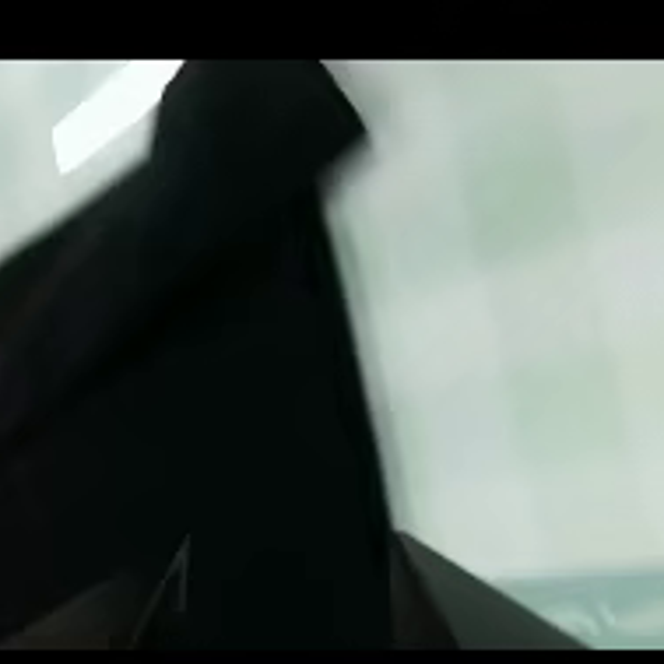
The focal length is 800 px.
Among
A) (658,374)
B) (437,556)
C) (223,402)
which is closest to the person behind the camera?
(437,556)

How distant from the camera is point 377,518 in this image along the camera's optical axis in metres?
0.332

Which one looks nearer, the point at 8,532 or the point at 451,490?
the point at 451,490

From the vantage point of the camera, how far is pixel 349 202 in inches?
13.32

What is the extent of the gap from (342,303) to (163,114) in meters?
0.136

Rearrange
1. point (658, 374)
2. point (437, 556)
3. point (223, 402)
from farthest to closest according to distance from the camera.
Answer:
1. point (223, 402)
2. point (658, 374)
3. point (437, 556)

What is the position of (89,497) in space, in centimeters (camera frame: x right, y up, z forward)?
(-12.7, -8.6, 41.1)

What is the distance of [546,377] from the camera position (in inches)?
11.42

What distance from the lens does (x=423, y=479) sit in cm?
32.1

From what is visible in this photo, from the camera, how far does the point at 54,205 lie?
461 millimetres

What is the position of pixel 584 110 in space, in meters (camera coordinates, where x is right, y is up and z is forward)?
(0.083, 0.073, 0.281)

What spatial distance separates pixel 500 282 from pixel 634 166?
5.7 cm

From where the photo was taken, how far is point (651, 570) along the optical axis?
26.9cm

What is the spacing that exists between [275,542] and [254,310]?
10.5cm

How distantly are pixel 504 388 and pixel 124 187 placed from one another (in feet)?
0.724

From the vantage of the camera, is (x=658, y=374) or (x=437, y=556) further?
(x=658, y=374)

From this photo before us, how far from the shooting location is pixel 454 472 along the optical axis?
313 millimetres

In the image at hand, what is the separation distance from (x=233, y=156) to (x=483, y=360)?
0.146 metres

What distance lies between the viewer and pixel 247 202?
1.186ft

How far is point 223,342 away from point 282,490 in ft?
0.245

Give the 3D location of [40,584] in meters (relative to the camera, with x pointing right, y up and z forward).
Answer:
(-0.162, -0.140, 0.430)

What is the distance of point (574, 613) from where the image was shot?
28.6 cm
